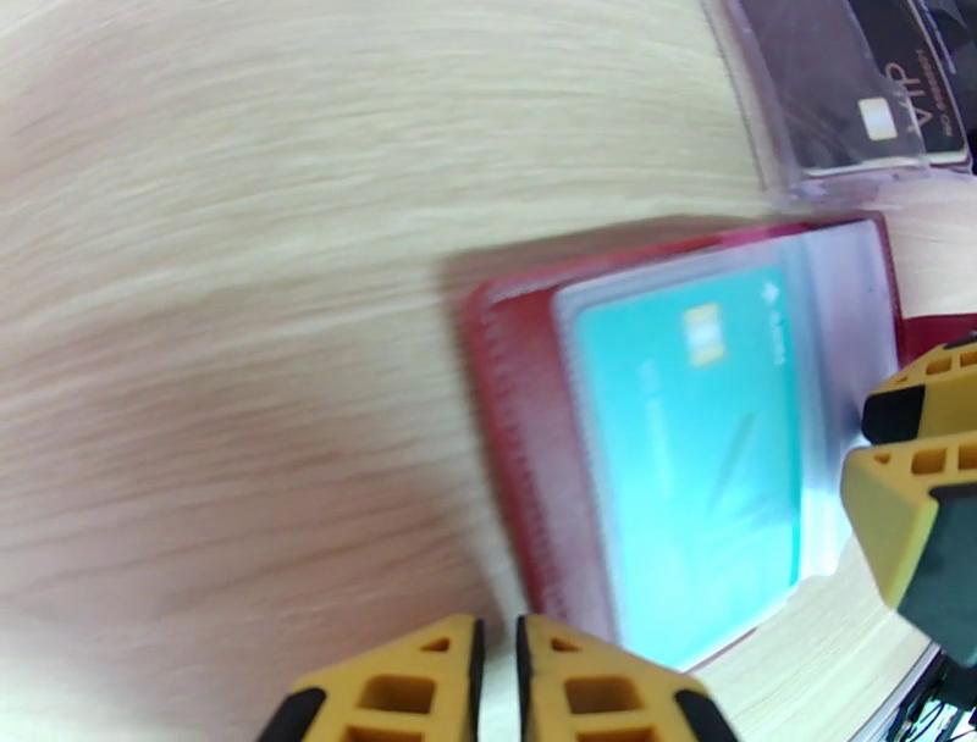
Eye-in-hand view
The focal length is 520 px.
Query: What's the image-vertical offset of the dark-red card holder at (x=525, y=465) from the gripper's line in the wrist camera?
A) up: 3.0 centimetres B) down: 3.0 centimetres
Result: A
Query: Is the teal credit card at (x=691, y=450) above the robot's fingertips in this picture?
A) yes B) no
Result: A
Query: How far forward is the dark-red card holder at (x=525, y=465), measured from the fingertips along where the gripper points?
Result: 1.5 centimetres
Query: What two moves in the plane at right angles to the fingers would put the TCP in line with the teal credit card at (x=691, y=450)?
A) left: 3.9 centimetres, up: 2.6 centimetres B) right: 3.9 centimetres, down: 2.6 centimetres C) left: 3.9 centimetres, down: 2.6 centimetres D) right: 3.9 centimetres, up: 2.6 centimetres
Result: D
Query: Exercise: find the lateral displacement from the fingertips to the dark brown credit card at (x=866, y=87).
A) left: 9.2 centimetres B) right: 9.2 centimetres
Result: B
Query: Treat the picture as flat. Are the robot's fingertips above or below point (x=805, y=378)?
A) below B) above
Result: A
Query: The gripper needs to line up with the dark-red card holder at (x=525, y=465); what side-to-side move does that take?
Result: right: 0.4 centimetres
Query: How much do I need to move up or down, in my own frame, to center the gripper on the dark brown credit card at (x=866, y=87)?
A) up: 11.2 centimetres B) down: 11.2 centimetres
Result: A
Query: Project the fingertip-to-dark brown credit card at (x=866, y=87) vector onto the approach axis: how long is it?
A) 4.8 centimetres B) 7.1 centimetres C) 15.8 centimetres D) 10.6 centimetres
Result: A
